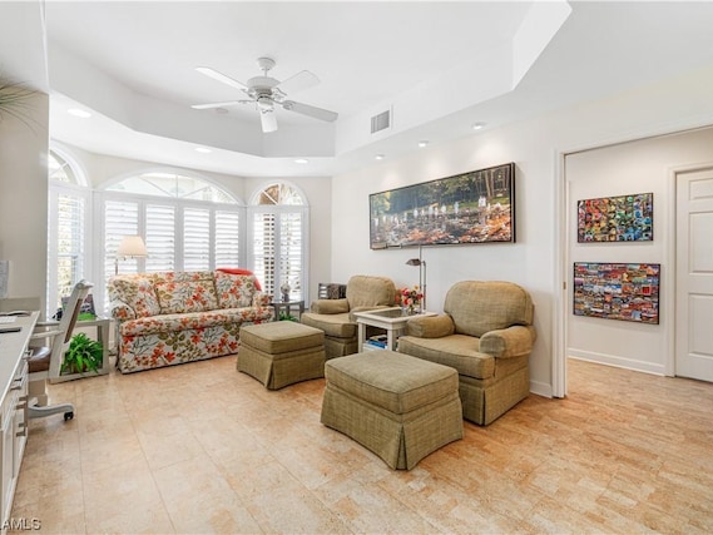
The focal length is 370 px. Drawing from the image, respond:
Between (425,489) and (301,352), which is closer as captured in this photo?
(425,489)

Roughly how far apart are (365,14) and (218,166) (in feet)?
11.1

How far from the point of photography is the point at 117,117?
3507 millimetres

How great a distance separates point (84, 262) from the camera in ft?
14.7

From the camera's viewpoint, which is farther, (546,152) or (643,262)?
(643,262)

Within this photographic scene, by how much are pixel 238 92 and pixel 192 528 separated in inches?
139

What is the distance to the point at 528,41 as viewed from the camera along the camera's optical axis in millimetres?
2450

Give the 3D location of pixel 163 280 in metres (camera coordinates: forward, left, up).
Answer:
(4.56, 2.37, -0.16)

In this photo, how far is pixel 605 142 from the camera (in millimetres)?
2855

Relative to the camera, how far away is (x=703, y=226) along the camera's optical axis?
140 inches

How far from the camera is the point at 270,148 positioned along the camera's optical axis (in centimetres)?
471

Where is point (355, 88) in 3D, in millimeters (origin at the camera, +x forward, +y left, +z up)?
(3561, 11, 1726)

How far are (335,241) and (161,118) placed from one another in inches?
109

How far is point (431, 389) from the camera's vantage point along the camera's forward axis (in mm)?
2259

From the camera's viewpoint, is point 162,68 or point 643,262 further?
point 643,262

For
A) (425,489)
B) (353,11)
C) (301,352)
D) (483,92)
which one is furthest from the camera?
(301,352)

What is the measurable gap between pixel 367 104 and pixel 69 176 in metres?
3.62

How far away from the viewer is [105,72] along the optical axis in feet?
10.8

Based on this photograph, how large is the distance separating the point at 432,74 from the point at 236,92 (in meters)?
1.89

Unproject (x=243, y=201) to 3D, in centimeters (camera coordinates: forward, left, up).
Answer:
(593, 181, 106)

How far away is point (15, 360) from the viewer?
147 centimetres

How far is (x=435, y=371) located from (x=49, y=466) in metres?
2.31

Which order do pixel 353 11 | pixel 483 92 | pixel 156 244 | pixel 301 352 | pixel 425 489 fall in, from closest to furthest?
pixel 425 489
pixel 353 11
pixel 483 92
pixel 301 352
pixel 156 244
